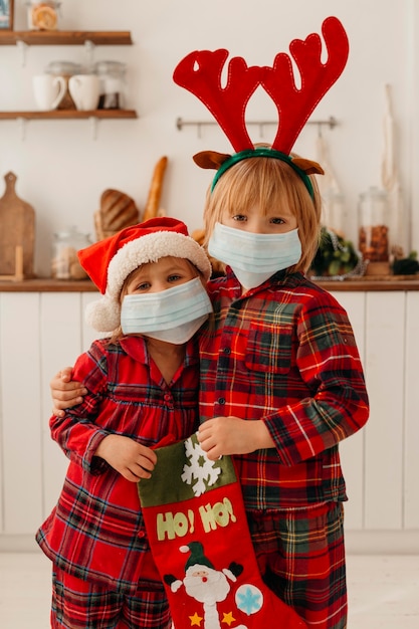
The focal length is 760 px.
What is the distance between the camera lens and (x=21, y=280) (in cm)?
272

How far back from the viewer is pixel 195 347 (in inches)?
53.1

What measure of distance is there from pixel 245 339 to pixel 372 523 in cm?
153

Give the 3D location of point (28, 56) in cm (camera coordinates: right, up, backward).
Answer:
(-68, 97, -286)

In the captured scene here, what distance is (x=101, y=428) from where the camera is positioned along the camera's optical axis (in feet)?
4.26

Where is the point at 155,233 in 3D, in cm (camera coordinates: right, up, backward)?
(-9, 14, -129)

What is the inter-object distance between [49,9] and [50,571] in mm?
1947

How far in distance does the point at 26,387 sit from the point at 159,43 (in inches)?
53.3

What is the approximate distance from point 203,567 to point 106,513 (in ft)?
0.62

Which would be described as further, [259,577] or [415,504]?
[415,504]

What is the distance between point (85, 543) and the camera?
130 centimetres

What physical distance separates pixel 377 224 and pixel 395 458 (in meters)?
0.85

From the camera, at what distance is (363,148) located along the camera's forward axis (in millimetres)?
2838

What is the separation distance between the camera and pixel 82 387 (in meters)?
1.32

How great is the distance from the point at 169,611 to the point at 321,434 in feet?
1.59

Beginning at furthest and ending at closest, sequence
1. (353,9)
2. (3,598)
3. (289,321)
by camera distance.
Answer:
(353,9), (3,598), (289,321)

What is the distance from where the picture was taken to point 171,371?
1340 mm

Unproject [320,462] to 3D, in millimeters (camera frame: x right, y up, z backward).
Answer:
(182, -245, -1251)

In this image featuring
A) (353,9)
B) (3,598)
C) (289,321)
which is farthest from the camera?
(353,9)

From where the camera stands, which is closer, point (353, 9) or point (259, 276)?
point (259, 276)

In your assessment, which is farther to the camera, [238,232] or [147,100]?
[147,100]

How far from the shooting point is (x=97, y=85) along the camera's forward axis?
2717mm

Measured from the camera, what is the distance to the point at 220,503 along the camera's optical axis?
4.04 ft
